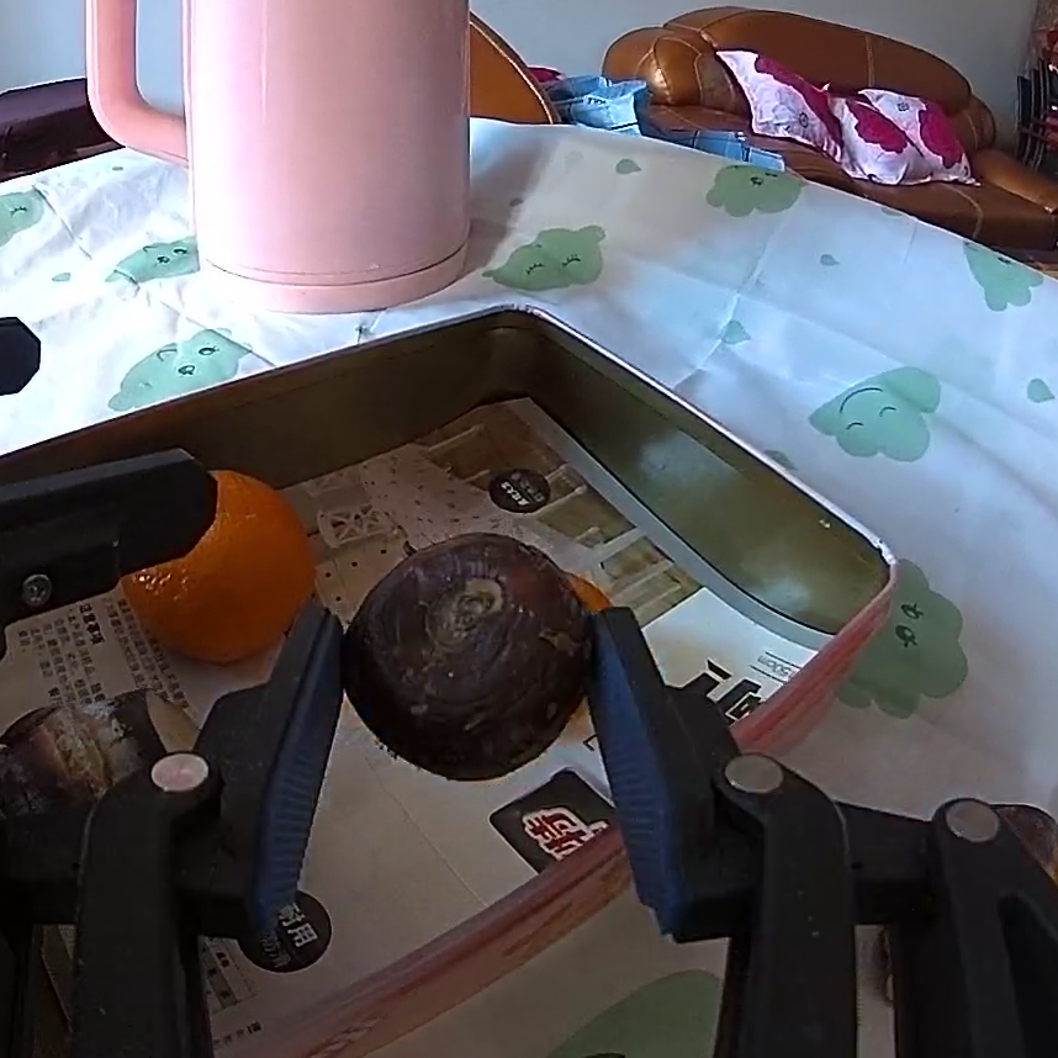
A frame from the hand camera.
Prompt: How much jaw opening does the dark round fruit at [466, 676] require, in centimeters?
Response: 3.8 cm

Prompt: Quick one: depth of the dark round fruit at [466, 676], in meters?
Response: 0.105 m

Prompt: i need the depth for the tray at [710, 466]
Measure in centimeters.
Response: 19.6 cm

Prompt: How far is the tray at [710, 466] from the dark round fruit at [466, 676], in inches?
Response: 4.6 in

